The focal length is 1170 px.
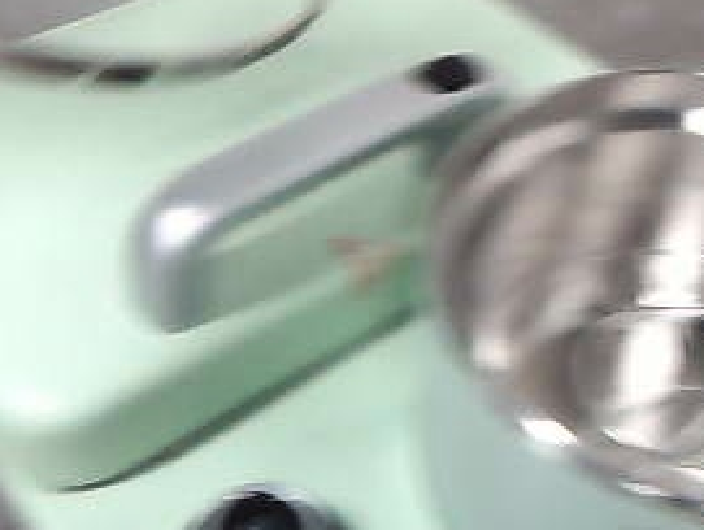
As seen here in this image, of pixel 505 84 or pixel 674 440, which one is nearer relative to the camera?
pixel 674 440

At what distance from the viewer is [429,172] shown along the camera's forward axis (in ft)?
1.237

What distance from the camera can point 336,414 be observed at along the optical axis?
363 millimetres

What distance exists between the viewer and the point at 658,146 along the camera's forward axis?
13.64 inches

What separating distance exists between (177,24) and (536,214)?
0.185 m

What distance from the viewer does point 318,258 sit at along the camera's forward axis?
1.184 ft

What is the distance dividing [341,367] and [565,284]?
8.0 centimetres

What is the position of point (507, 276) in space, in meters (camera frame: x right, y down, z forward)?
(0.044, 0.003, 0.328)

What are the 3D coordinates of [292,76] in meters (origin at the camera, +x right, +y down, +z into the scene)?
(-0.022, -0.068, 0.428)

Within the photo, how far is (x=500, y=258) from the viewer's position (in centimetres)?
32.6

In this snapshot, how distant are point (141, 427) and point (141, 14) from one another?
0.191 m

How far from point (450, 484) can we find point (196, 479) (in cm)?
7.9

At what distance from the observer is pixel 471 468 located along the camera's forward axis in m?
0.299

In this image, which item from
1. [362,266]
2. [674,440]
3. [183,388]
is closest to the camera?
[674,440]

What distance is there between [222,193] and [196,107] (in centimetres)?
9.3

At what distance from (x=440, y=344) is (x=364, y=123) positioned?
8.8 cm

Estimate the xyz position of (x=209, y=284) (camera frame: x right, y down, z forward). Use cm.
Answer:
(-4.2, 0.6, 34.4)

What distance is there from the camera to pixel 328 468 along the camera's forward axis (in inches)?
13.77

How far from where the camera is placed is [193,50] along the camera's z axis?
43.8 centimetres

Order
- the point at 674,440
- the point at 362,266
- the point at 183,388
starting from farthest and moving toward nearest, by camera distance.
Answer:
the point at 362,266 > the point at 183,388 > the point at 674,440

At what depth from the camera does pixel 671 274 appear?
1.115 ft

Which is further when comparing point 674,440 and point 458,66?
point 458,66

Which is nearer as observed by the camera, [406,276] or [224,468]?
[224,468]
